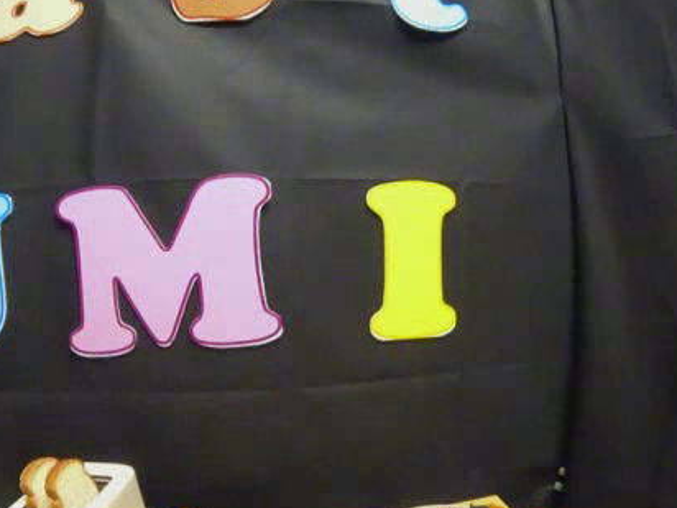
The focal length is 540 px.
Question: What's the z-distance of pixel (316, 374) from the camera? No need to be exact.
Answer: 86 cm

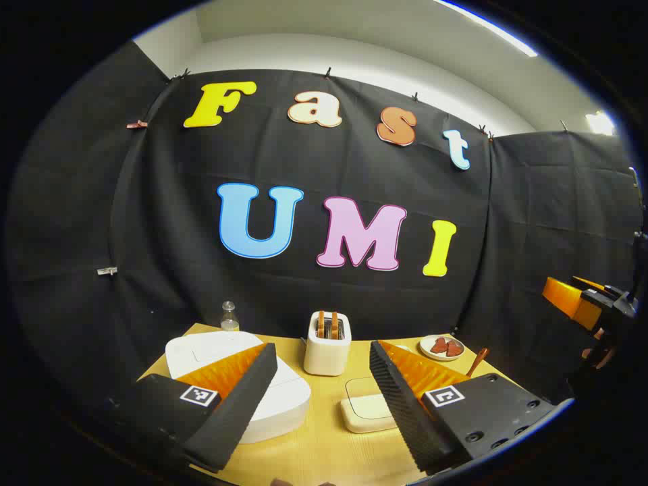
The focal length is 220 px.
Question: What's the z-distance of pixel (269, 135) from the camera? No need to be exact.
Answer: 75 cm

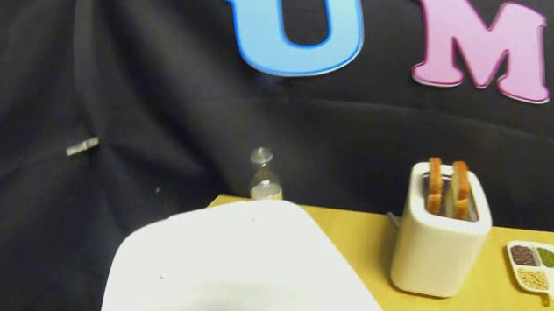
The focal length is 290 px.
Question: What's the z-distance of pixel (53, 212) from the camera? No need to be exact.
Answer: 59 cm

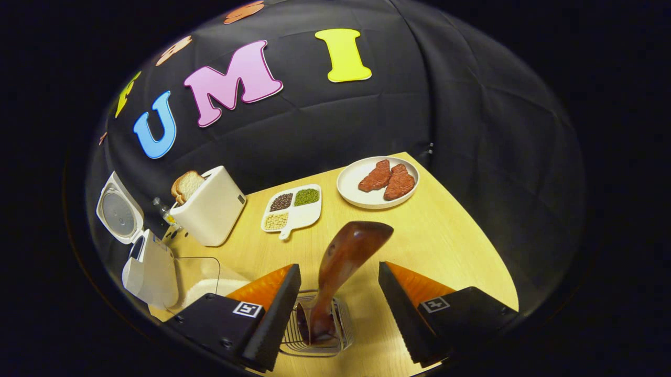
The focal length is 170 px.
Question: What's the z-distance of pixel (272, 166) from the camera? No need to be exact.
Answer: 59 cm

